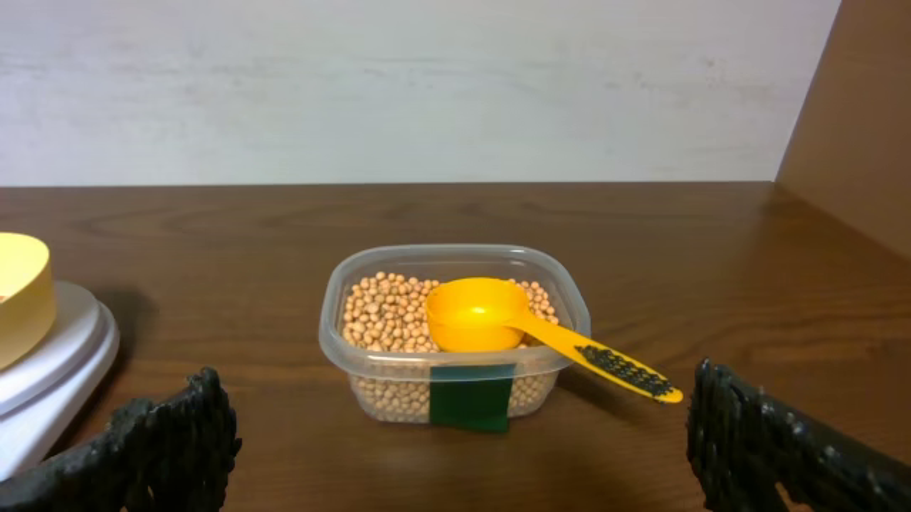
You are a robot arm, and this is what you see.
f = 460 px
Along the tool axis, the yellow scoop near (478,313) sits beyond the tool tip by 0.17 m.
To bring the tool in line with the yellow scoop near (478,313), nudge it right.
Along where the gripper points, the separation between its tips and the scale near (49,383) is 0.14 m.
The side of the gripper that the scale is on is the left.
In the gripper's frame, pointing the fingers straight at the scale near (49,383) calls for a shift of 0.24 m to the left and 0.11 m down.
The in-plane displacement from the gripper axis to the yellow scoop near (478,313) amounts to 0.02 m to the right and 0.08 m down.
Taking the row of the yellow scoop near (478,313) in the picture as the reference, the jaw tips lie below it.
